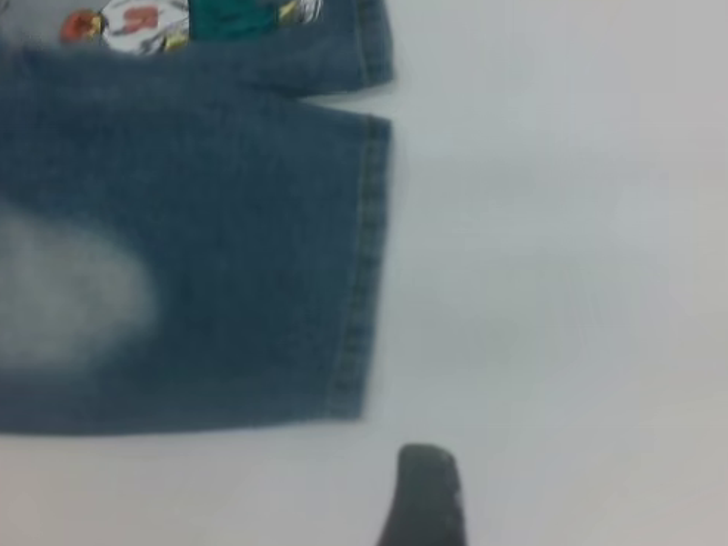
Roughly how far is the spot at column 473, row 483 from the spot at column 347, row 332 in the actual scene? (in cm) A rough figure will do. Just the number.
10
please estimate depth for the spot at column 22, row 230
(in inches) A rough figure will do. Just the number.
21
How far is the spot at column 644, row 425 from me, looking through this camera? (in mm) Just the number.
438
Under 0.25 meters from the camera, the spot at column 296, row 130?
no
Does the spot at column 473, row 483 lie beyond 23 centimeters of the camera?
yes
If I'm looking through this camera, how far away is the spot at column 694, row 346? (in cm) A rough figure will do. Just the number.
45
